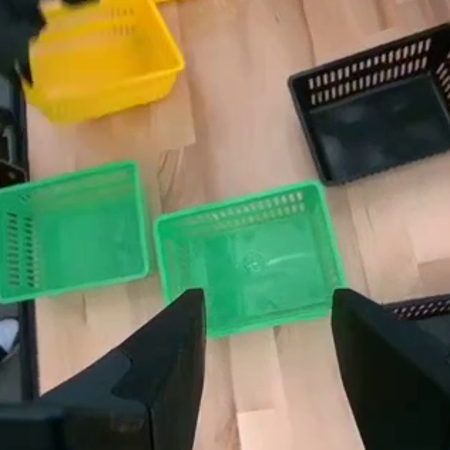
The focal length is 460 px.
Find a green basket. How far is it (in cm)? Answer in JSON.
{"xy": [245, 247], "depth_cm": 44.8}
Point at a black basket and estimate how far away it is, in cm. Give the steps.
Position in the image: (395, 104)
Edge pixels: (375, 47), (414, 160)
Apparent size = sqrt((414 - 375)^2 + (160 - 47)^2) = 120 px
Physical size: about 11.1 cm
Distance = focal length * physical size / apparent size = 460 * 11.1 / 120 = 42.5 cm
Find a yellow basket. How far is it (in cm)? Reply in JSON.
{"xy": [107, 61], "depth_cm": 52.9}
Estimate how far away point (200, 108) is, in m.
0.493
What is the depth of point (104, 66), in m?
0.528
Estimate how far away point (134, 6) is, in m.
0.515
